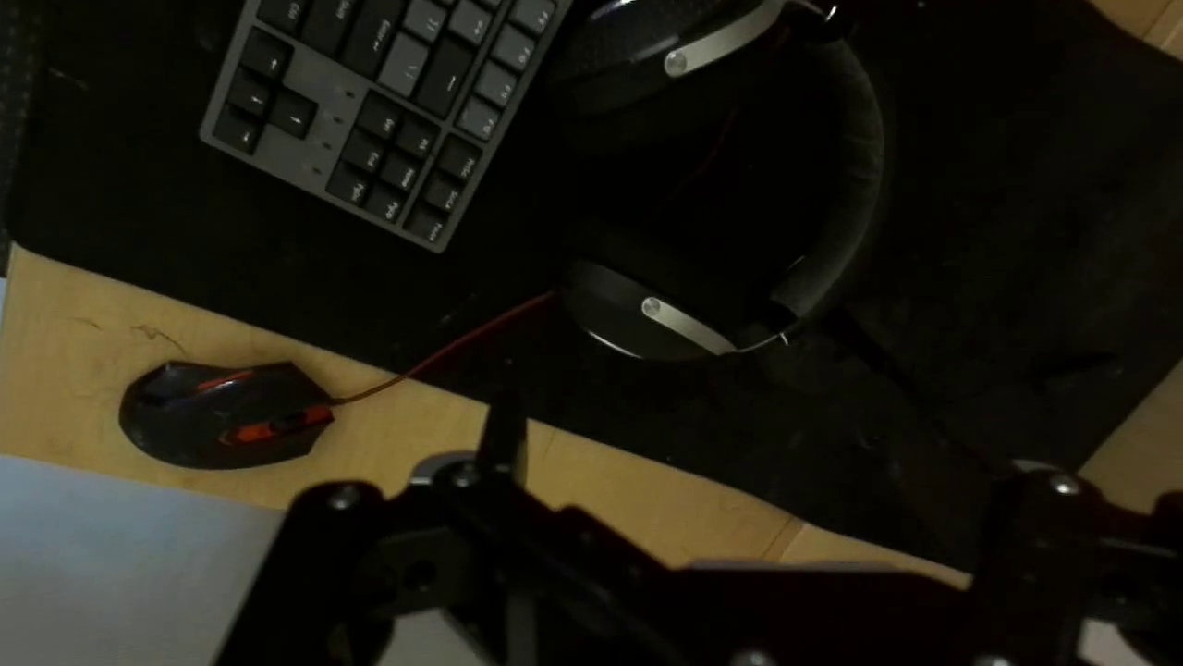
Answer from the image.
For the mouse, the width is six centimetres.
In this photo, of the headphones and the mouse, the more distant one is the mouse.
